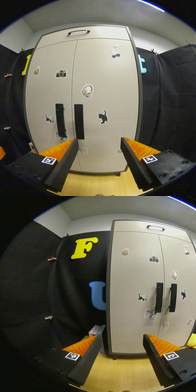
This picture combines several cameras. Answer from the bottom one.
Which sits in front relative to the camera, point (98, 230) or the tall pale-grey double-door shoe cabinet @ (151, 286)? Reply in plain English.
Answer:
Between point (98, 230) and the tall pale-grey double-door shoe cabinet @ (151, 286), the one that comes first in depth is the tall pale-grey double-door shoe cabinet @ (151, 286).
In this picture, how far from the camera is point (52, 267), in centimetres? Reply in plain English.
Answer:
Looking through the camera, point (52, 267) is about 80.6 cm away.
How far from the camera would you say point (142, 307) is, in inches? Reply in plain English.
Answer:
The distance from the camera to point (142, 307) is 13.5 in.
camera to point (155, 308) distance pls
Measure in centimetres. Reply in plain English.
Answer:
Point (155, 308) has a depth from the camera of 32.3 cm.
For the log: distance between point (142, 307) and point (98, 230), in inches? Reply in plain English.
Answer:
The 3D distance between point (142, 307) and point (98, 230) comes to 41.3 in.
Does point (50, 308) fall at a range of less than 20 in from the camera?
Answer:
nope
